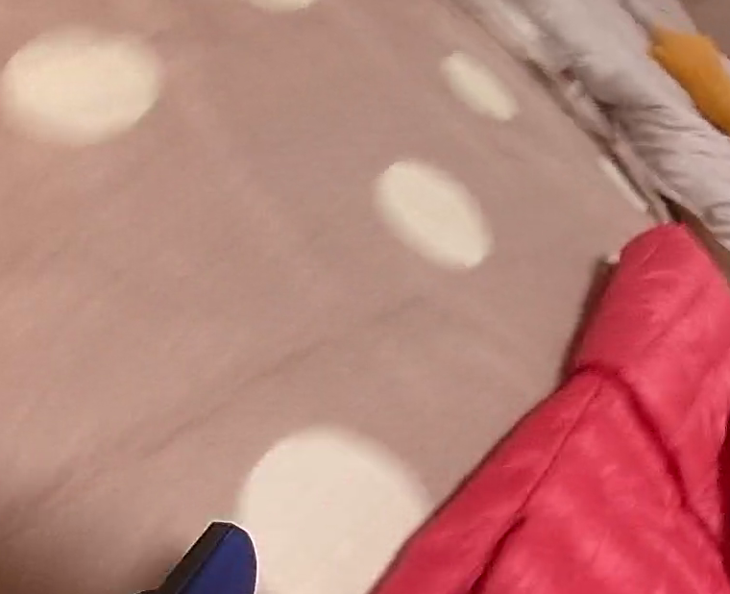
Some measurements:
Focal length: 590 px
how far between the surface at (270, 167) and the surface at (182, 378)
About 10.6cm apart.

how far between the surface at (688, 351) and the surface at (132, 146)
About 29.7cm apart.

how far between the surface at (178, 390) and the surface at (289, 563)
About 6.2cm apart.

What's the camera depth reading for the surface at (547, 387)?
28.3cm from the camera.

